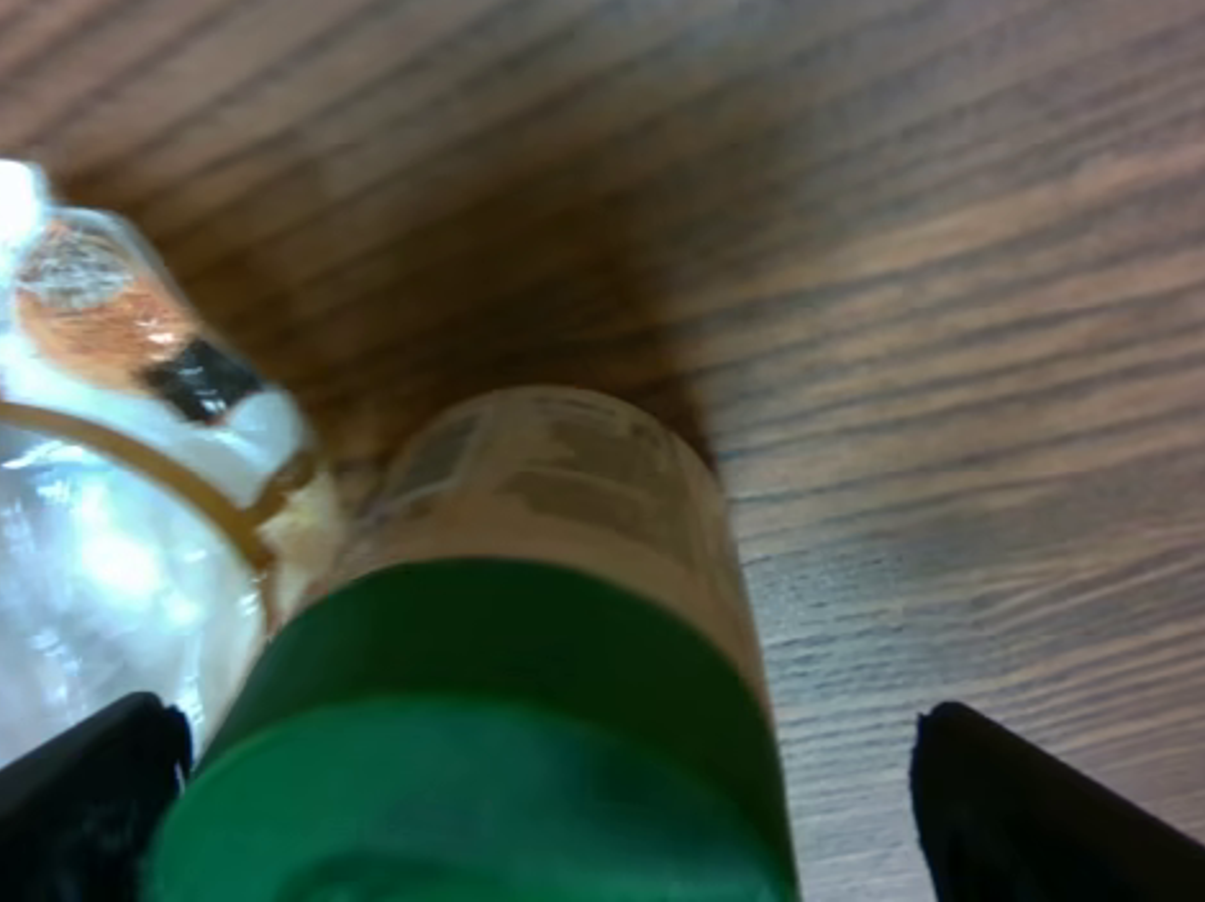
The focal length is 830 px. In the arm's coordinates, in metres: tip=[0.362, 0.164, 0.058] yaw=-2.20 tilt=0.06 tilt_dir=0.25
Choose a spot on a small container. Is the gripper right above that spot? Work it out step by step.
Small container: at (498, 736)
Where the gripper would land: (585, 493)
Error right in the image: about -0.004 m
Error up in the image: about 0.019 m, ignoring height (the point only appears below the landing spot because of the viewpoint)
Image right, in the arm's axes = (cos(yaw), sin(yaw)) = (cos(-2.20), sin(-2.20)) = (-0.589, -0.808)
Image up, in the arm's axes = (-sin(yaw), cos(yaw)) = (0.808, -0.589)
Move = error right * image right + error up * image up = -0.004 * (-0.589, -0.808) + 0.019 * (0.808, -0.589) = (0.018, -0.008) m
Goal = tip + move = (0.362, 0.164) + (0.018, -0.008) = (0.380, 0.156) m
Length of the move = sqrt(0.018^2 + (-0.008)^2) = 0.01970 m
Lined up (within 0.02 m)? 0.01970 < 0.02, so yes
